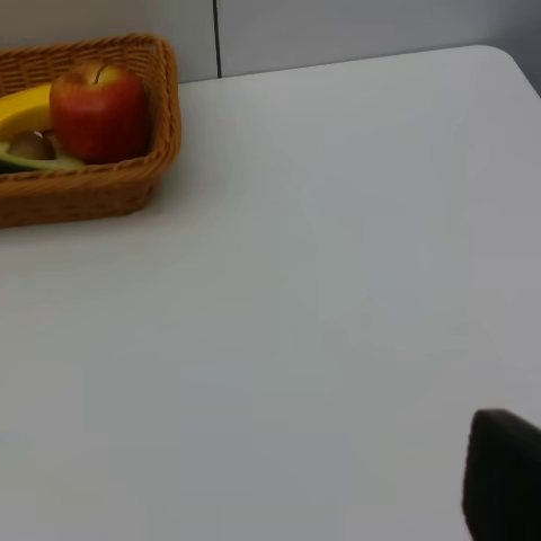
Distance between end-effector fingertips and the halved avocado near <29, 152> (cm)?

43.6

